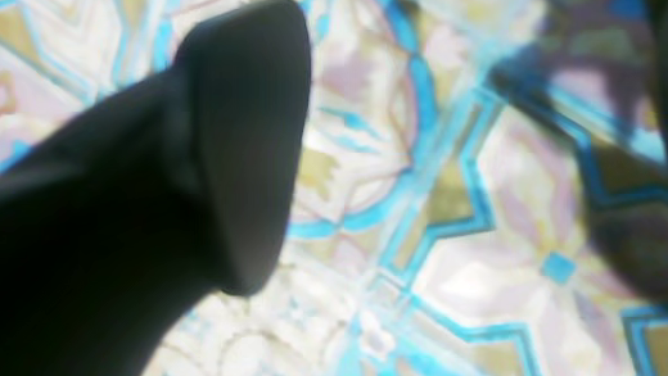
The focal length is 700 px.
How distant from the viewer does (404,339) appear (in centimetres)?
21.9

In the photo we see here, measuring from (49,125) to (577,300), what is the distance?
0.588 ft

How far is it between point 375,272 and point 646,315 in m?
0.079

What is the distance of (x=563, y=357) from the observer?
194 millimetres

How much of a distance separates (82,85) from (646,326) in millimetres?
186

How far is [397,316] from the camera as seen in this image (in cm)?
21.7

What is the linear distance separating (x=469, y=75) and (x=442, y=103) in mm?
12

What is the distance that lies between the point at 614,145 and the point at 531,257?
4.1 centimetres

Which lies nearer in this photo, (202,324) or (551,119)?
(551,119)

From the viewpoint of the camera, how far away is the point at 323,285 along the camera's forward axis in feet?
0.745

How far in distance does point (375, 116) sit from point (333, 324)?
0.071 metres

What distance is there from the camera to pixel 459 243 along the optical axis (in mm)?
198

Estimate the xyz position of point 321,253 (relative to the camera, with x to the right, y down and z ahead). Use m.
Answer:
(-0.002, 0.019, 0.223)

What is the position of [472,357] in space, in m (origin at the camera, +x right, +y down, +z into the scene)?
(0.041, 0.050, 0.210)

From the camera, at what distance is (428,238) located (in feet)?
0.663

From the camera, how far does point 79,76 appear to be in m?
0.245

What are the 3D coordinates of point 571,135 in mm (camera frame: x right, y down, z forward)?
(59, -12, 169)

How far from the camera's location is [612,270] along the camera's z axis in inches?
6.97

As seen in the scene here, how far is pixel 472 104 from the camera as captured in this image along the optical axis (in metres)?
0.180
